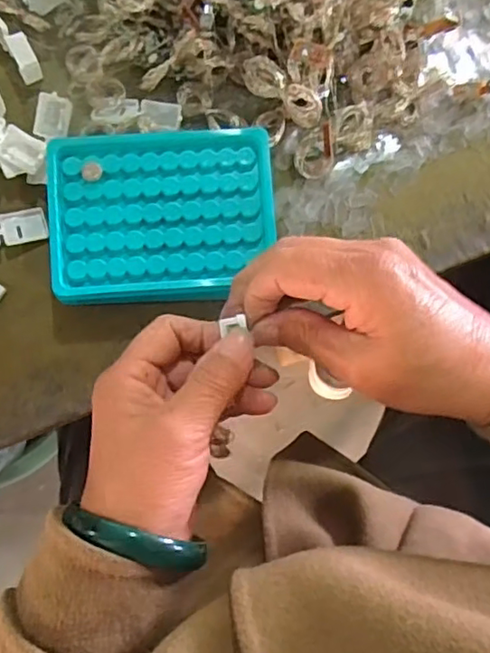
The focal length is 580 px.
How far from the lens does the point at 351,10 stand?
14.30 inches

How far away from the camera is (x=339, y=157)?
382mm

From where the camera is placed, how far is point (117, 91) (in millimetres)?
371

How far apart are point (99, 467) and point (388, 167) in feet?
0.859

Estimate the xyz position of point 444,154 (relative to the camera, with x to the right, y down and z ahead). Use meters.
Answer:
(0.128, -0.110, 0.389)

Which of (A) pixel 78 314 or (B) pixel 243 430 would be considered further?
(B) pixel 243 430

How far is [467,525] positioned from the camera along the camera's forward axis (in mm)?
394

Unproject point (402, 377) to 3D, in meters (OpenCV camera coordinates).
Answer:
(0.069, 0.023, 0.259)

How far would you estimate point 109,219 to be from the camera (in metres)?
0.342

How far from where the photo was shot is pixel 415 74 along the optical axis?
14.70 inches

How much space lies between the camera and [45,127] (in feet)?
1.199

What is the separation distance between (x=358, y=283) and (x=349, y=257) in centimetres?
1.2

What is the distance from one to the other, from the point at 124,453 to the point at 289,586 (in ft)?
0.293

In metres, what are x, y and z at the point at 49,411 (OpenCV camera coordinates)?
(-0.119, 0.052, 0.346)

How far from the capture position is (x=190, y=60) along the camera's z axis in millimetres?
360

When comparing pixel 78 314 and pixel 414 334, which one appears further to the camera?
pixel 78 314

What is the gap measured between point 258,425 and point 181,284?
0.733m

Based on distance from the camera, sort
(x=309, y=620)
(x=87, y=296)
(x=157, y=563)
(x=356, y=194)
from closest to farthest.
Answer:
(x=309, y=620)
(x=157, y=563)
(x=87, y=296)
(x=356, y=194)

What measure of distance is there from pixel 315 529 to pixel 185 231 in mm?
217

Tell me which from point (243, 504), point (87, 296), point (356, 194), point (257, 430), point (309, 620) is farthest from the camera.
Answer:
point (257, 430)

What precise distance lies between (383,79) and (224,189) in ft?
0.406

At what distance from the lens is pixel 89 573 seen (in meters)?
0.233

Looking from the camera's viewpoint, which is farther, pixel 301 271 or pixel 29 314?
pixel 29 314
